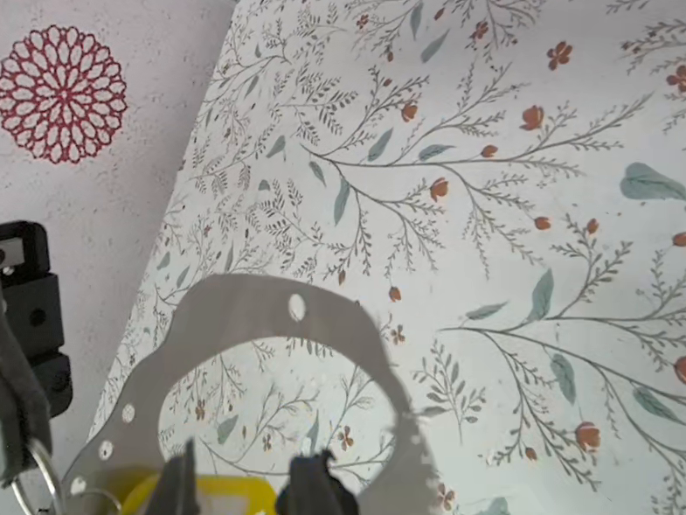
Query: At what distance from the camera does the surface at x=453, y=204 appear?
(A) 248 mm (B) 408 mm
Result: (B) 408 mm
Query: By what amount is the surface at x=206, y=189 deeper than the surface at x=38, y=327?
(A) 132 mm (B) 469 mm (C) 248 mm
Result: (B) 469 mm
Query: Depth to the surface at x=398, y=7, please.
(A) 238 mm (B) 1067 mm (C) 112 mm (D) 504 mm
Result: (D) 504 mm
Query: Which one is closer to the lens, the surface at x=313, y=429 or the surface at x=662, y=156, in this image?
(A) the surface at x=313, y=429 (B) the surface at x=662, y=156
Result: (B) the surface at x=662, y=156
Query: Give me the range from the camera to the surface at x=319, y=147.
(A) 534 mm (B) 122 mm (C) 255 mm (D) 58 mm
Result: (A) 534 mm
